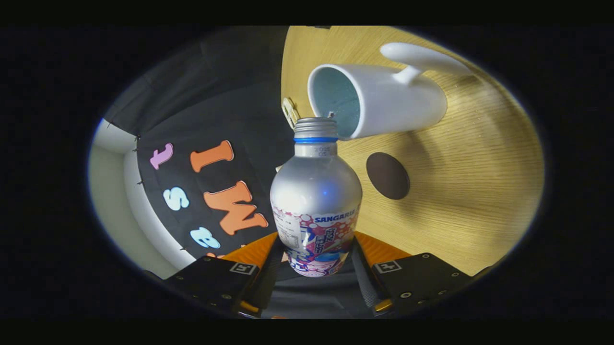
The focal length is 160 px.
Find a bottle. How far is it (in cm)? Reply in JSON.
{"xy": [316, 189], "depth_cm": 8.6}
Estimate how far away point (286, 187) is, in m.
0.09
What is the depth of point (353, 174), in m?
0.10
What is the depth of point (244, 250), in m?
0.10
